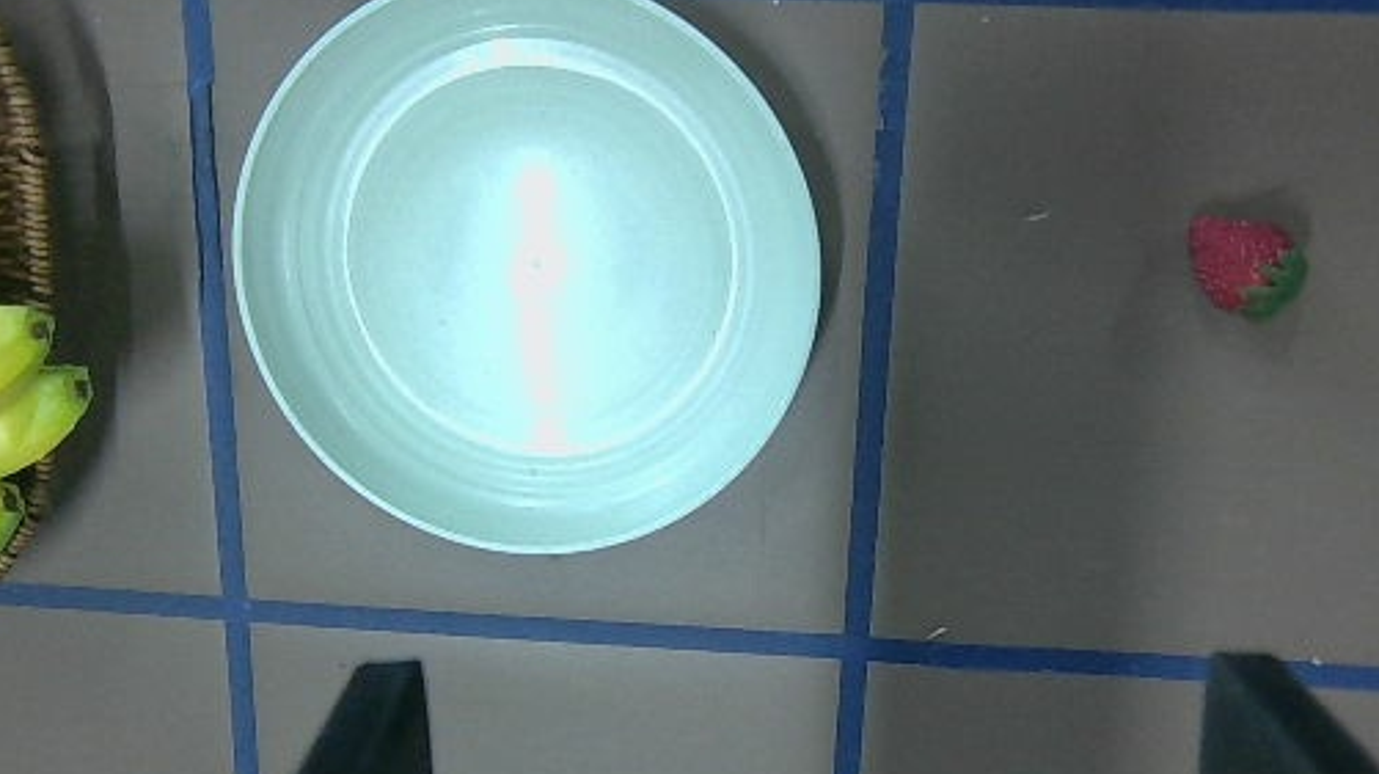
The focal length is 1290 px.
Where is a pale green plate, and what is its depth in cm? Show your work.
Location: (529, 263)
Endpoints: (235, 260), (818, 260)
Size in pixels = 818 - 235 = 583 px
Actual size ≈ 19.7 cm
Depth = focal length × actual size / size in pixels = 1290 × 19.7 / 583 = 43.6 cm
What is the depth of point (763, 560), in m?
0.474
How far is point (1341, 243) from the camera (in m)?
0.428
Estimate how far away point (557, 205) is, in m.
0.439
